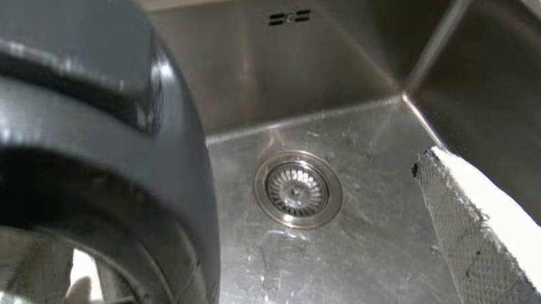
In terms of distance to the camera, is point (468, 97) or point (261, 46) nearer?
point (261, 46)

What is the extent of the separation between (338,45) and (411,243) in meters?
0.257

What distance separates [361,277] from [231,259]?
152 millimetres

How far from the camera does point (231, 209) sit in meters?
0.527

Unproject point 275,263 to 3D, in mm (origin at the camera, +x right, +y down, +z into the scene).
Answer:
(6, 129, 498)

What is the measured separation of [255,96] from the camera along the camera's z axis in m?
0.555

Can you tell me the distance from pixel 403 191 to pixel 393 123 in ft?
0.375

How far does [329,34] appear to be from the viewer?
527 mm

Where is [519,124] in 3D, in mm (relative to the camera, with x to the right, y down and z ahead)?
(288, -30, 546)

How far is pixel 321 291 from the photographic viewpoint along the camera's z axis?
1.602 feet

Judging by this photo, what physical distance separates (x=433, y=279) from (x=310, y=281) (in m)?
0.148

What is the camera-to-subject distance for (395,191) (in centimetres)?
59.1

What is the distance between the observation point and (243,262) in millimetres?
491

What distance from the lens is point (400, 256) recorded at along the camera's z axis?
0.535 metres

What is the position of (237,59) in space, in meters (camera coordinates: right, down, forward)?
(-0.038, -0.103, 0.492)

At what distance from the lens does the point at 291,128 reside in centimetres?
61.9

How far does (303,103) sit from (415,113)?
179 millimetres

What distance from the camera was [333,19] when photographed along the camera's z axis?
1.675 ft

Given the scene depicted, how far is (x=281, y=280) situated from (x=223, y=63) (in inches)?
9.92
